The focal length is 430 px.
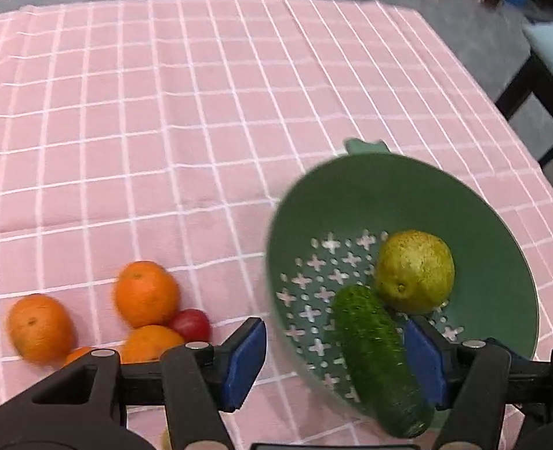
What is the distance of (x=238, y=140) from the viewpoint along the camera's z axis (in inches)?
15.46

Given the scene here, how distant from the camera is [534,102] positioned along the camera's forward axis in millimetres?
1368

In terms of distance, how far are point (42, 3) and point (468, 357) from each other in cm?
150.1

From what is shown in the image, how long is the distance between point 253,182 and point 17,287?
0.21 m

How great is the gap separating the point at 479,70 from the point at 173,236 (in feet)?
4.86

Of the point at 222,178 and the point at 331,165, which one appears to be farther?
the point at 222,178

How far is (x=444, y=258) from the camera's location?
0.960ft

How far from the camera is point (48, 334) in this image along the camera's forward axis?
0.24 meters

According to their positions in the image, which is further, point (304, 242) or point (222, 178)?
point (222, 178)

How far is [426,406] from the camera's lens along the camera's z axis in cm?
17.7

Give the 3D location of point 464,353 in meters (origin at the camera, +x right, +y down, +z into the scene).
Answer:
(0.047, 0.033, 0.100)

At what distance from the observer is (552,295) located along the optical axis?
1.225 ft

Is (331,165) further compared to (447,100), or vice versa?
(447,100)

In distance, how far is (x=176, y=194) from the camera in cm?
34.8

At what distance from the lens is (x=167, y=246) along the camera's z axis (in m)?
0.32

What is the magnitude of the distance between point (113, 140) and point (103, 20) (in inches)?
8.08

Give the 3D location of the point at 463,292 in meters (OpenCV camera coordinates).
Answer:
(0.151, 0.056, 0.327)

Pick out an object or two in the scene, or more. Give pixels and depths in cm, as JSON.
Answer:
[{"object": "pink checked tablecloth", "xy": [100, 97], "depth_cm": 38.9}, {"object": "red fruit", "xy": [191, 325], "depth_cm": 27.0}, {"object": "yellow-green pear", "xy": [415, 272], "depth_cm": 28.5}, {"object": "dark green cucumber", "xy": [379, 352], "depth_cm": 21.4}, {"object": "green colander", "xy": [483, 207], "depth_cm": 30.4}]
